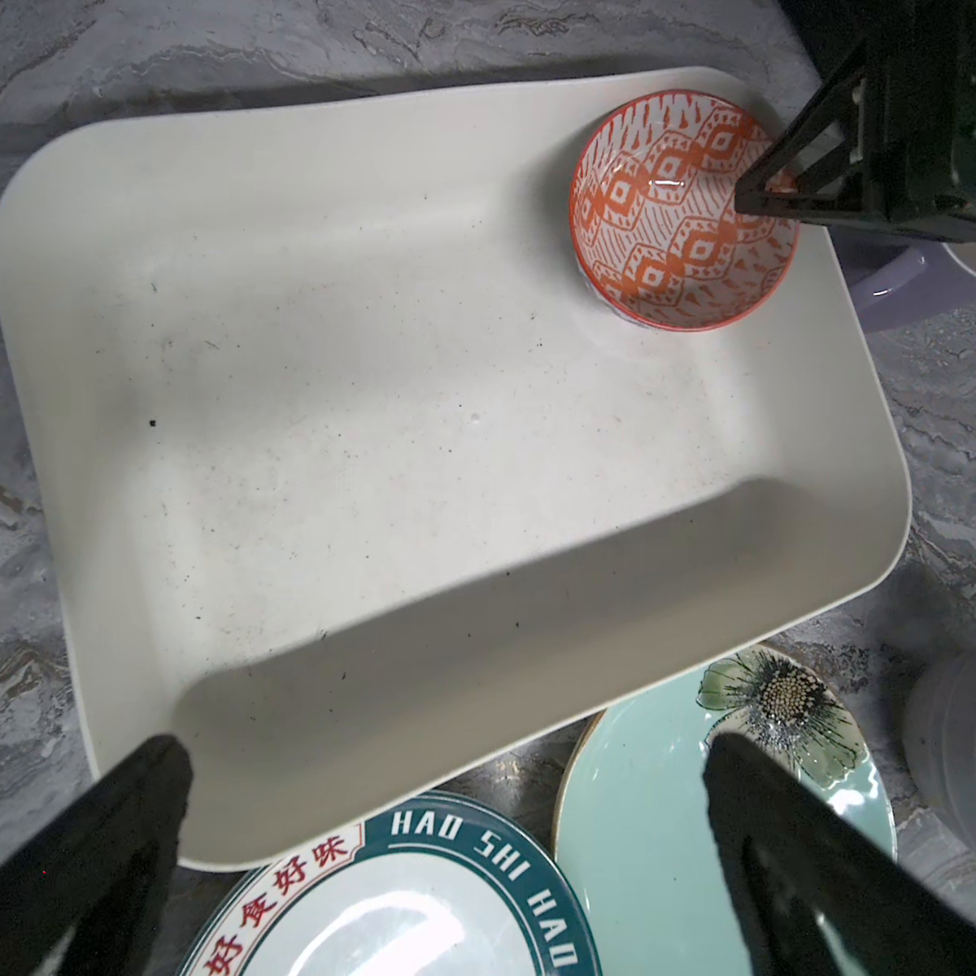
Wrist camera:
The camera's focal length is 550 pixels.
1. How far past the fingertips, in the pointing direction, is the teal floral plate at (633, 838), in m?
0.110
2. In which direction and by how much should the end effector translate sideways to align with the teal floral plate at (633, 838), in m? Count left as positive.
-0.098
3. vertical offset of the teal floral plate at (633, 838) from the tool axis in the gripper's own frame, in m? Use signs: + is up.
-0.206
